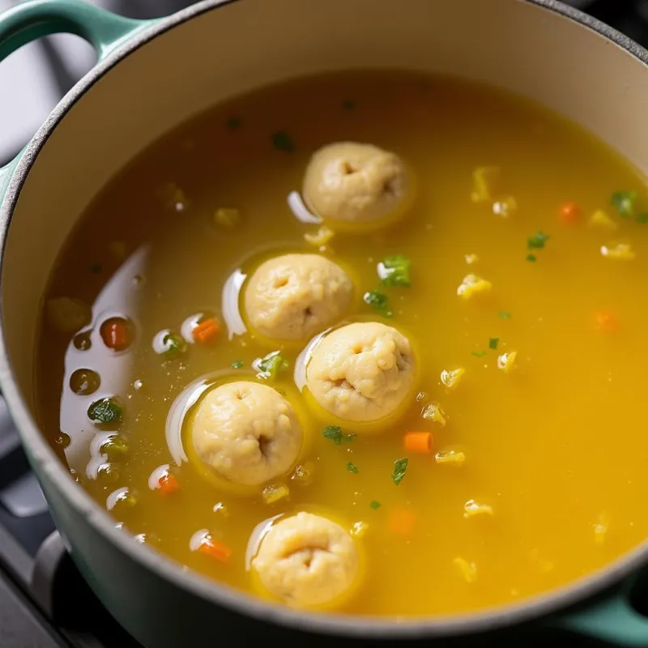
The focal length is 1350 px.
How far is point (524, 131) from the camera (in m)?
0.55
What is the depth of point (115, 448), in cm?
47.2
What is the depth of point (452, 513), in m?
0.47
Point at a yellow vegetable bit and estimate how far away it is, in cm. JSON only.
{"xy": [67, 314], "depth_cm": 49.8}
